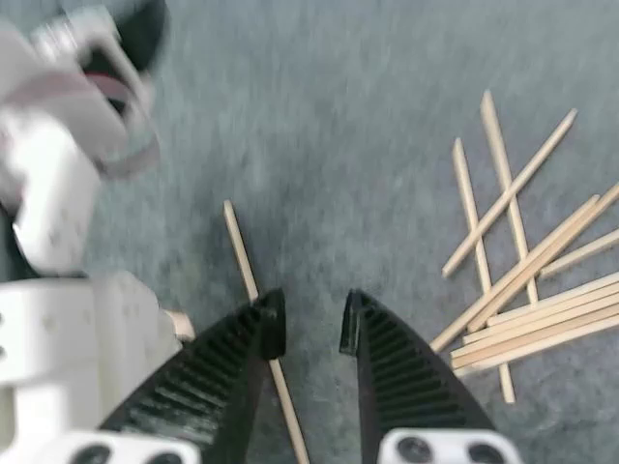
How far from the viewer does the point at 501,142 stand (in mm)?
345

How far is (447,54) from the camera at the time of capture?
0.385m

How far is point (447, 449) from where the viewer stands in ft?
0.254

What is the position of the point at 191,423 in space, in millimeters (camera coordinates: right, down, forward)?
(-24, 36, 83)

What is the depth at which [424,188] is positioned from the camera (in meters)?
0.329

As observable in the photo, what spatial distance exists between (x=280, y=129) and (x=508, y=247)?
19.5cm

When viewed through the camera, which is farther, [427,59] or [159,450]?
[427,59]

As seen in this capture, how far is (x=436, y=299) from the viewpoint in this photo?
0.293m

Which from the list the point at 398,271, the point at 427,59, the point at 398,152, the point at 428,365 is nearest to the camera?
the point at 428,365

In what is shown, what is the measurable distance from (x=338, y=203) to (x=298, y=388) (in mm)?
132

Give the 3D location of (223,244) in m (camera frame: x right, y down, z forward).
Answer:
(-0.069, 0.008, 0.314)

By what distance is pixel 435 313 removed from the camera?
0.290m

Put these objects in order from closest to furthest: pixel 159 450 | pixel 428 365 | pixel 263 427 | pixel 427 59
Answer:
1. pixel 159 450
2. pixel 428 365
3. pixel 263 427
4. pixel 427 59

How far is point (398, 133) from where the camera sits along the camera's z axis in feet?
1.148

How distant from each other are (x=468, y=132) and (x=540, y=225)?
9.1 centimetres

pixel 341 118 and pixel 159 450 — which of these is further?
pixel 341 118

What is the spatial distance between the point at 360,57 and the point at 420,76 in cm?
5.6

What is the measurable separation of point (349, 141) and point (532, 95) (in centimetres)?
16.0

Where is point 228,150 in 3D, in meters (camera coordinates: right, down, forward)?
(-0.072, -0.065, 0.345)

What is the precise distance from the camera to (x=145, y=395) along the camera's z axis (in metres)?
0.088

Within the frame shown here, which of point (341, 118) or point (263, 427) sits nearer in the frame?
point (263, 427)

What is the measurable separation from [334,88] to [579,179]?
0.206 meters

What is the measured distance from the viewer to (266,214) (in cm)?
32.2
